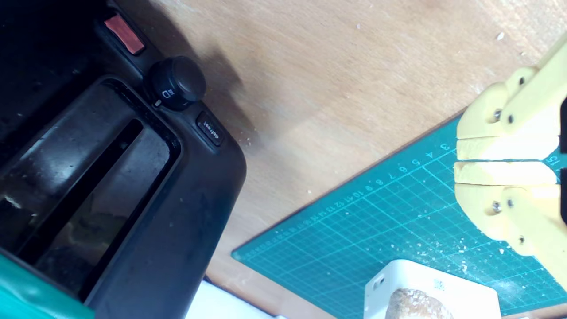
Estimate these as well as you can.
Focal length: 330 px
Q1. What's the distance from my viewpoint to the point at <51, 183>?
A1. 0.170m

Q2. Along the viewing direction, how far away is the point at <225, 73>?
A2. 0.294m

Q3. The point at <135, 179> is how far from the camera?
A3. 0.209m

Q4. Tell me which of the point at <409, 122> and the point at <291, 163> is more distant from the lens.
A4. the point at <291, 163>

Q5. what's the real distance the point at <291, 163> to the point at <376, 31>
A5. 0.157m

